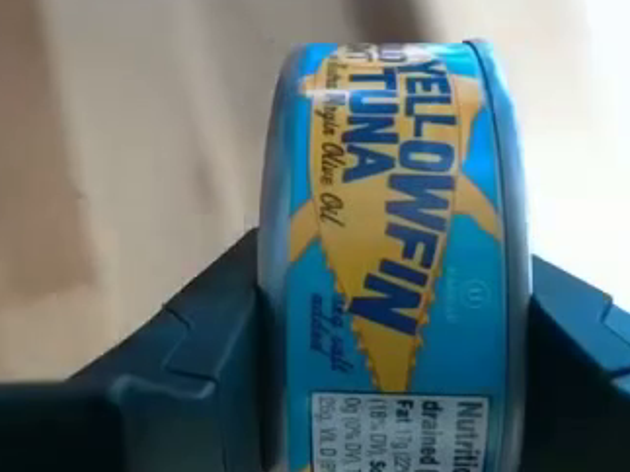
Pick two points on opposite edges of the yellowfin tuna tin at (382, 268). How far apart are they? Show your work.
Physical size ≈ 3.2 cm
Endpoints: (258, 268), (527, 268)
Size in the image = 527 − 258 = 269 px
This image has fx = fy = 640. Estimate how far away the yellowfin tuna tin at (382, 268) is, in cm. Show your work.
Distance = focal length × physical size / size in the image = 640 × 3.2 / 269 = 7.6 cm
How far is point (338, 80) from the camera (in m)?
0.086
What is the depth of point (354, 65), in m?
0.089
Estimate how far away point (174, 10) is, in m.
0.223
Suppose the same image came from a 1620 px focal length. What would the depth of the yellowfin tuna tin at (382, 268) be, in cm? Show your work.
Distance = focal length × physical size / size in the image = 1620 × 3.2 / 269 = 19.3 cm
